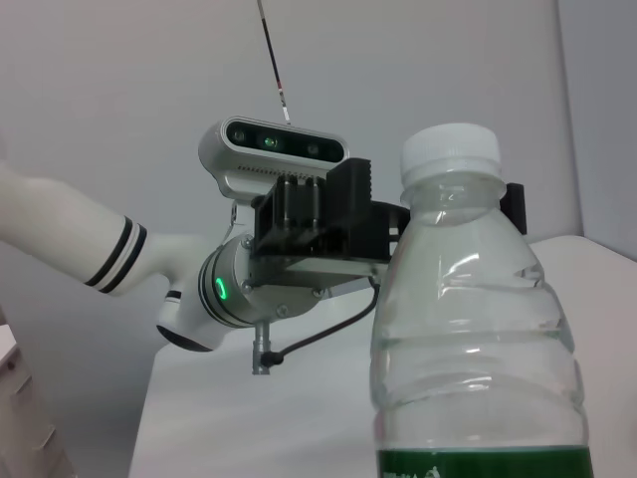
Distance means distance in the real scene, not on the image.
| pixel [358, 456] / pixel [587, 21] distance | 0.539 meters. |
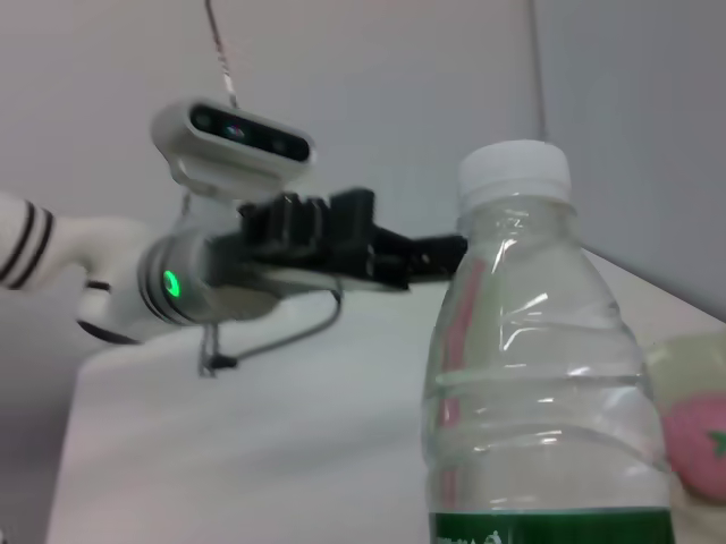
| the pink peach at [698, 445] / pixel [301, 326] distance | 0.438 meters. |
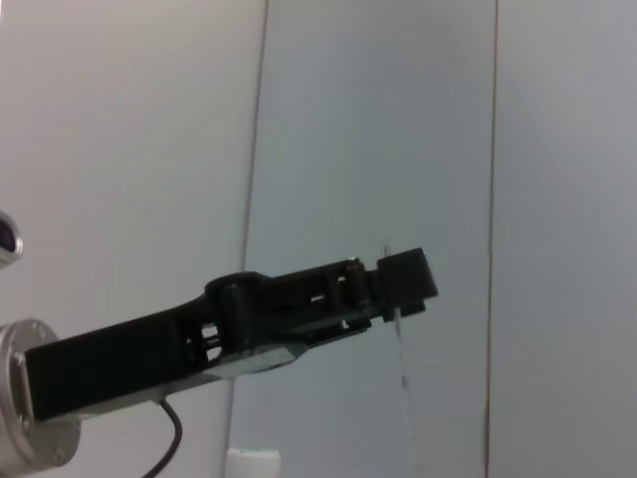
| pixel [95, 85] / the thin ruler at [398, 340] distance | 0.499 meters. |
